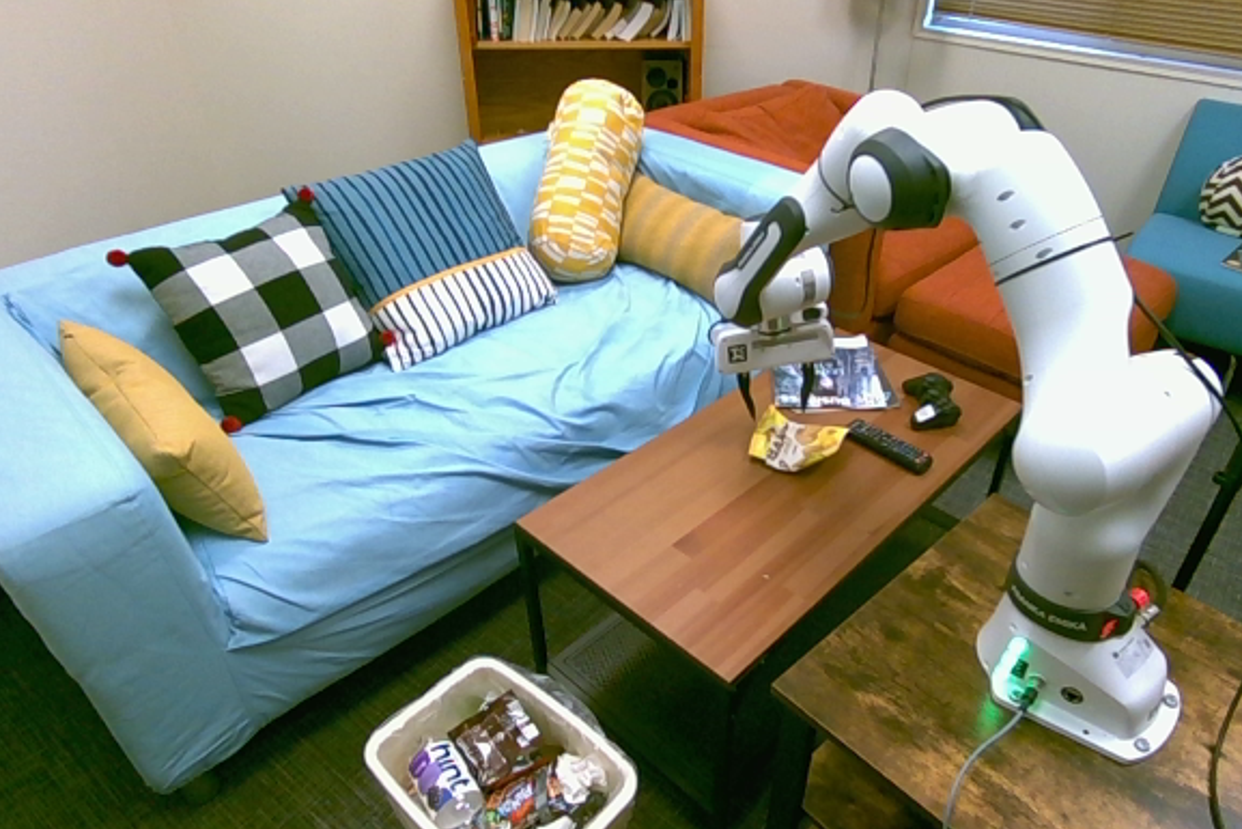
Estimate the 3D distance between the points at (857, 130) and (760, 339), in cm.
47.6
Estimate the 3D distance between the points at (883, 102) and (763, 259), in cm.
26.2
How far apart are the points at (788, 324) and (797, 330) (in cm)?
2.7
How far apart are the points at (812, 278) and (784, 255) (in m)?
0.143
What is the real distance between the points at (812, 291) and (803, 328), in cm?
14.2
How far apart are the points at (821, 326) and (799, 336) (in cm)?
4.0
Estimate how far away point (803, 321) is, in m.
1.358
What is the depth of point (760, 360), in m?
1.401
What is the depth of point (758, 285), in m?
1.154
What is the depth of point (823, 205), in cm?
103.8
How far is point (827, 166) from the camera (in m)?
1.017
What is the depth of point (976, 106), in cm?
86.4
